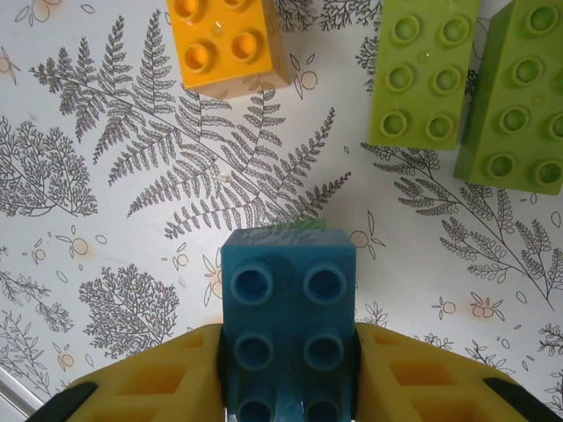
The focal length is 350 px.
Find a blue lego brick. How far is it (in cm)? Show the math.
Location: (288, 279)
Opposite edges: (223, 325), (354, 325)
Size in pixels = 354 − 223 = 131 px
Real size ≈ 3.1 cm
Distance = focal length × real size ÷ size in pixels = 350 × 3.1 ÷ 131 = 8.3 cm
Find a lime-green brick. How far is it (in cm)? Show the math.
Location: (427, 34)
Opposite edges: (378, 67), (465, 76)
Size in pixels = √((465 − 378)² + (76 − 67)²) = 87 px
Real size ≈ 3.1 cm
Distance = focal length × real size ÷ size in pixels = 350 × 3.1 ÷ 87 = 12.5 cm
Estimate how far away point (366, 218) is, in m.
0.155
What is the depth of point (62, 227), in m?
0.180
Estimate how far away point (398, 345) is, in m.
0.076
